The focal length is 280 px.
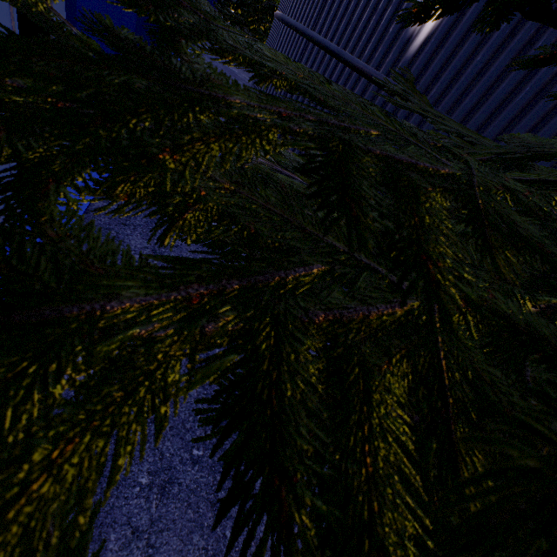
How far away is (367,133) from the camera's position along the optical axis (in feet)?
2.50

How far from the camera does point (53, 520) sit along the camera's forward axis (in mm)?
501

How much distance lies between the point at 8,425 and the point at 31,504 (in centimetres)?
9

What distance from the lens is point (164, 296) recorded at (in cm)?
48

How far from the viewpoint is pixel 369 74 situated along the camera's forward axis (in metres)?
3.46

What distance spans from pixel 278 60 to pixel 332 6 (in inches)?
176

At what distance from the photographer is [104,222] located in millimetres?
3643

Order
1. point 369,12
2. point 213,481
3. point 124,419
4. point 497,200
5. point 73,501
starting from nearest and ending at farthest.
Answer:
1. point 124,419
2. point 73,501
3. point 497,200
4. point 213,481
5. point 369,12

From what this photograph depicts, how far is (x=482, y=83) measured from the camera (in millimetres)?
2707

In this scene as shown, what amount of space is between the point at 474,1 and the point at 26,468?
1909 millimetres

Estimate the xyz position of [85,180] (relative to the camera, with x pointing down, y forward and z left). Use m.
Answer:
(-0.20, 0.57, 0.40)

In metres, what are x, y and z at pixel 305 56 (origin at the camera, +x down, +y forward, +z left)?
(-3.56, 4.46, -0.42)

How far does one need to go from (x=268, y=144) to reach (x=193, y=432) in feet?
8.62

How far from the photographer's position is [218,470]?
2.36 meters

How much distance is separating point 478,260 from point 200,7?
4.29 ft

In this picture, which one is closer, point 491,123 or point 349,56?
point 491,123

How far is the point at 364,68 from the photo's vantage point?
3.51m

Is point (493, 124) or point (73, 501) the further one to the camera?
point (493, 124)

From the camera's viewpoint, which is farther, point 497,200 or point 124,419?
point 497,200

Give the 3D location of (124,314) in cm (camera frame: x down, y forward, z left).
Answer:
(6, 44, 24)

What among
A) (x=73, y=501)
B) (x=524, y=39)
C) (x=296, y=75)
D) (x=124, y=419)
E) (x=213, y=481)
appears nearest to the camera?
(x=124, y=419)

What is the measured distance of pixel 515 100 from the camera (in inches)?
102

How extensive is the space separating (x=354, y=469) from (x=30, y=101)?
963 mm
